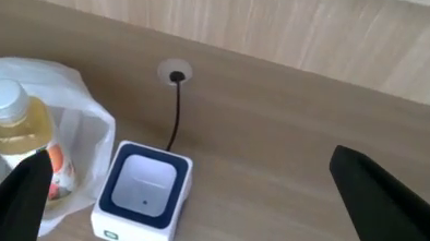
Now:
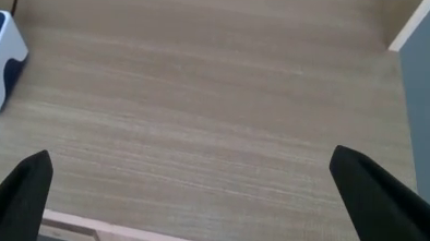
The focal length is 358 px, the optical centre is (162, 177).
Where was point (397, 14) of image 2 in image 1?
out of view
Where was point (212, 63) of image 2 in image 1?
hidden
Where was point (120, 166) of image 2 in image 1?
out of view
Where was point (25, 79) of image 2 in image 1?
[189, 215]
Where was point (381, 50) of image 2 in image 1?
out of view
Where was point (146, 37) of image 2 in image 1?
[308, 178]
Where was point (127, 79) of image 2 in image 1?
[290, 228]
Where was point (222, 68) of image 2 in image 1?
hidden
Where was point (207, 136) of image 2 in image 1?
out of view
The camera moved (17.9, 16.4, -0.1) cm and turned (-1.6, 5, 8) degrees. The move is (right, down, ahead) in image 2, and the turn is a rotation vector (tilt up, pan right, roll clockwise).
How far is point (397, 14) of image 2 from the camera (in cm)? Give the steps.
Same point in image 1: out of view, so can't triangulate
Estimated depth ≈ 51.0 cm
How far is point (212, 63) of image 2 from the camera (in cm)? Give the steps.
Same point in image 1: hidden, so can't triangulate
Estimated depth ≈ 49.6 cm
